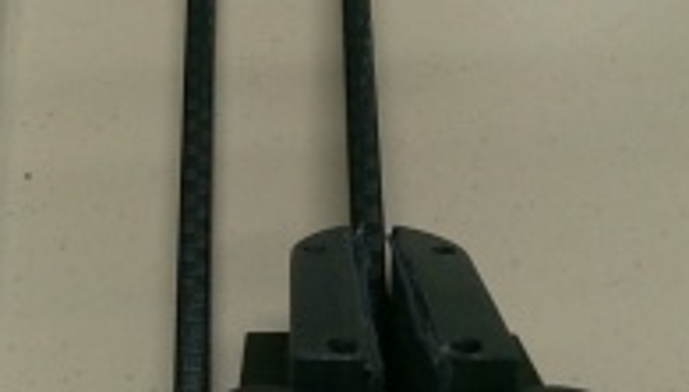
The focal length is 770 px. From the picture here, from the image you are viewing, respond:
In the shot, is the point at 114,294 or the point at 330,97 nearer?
the point at 114,294

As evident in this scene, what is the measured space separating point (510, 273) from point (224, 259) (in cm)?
4.6

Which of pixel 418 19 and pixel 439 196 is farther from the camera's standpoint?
pixel 418 19

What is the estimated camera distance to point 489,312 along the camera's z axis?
8.1cm

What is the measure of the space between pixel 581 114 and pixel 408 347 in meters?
0.08

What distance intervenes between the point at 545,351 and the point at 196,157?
0.06 meters

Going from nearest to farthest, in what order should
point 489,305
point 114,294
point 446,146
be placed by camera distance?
point 489,305, point 114,294, point 446,146

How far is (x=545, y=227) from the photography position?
0.13 metres

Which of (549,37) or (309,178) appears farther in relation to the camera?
(549,37)

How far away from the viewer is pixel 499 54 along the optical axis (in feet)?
0.50

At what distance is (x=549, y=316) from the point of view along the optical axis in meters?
0.12

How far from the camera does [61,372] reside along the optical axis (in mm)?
107

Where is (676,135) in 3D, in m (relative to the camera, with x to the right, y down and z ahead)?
(0.060, -0.011, 0.145)

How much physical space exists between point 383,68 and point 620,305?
0.197 feet

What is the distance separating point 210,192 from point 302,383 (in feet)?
0.20

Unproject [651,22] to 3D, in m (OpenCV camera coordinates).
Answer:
(0.062, -0.035, 0.162)

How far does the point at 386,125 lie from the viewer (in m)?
0.14

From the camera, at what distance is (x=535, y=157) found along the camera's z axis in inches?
5.47

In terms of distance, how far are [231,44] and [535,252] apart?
68 millimetres

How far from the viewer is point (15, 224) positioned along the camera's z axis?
0.12 metres

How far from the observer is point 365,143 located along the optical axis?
0.441 ft

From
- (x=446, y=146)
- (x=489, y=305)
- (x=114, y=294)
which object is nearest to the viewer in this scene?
(x=489, y=305)

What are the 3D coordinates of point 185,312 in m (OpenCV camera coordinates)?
(-0.024, 0.018, 0.114)
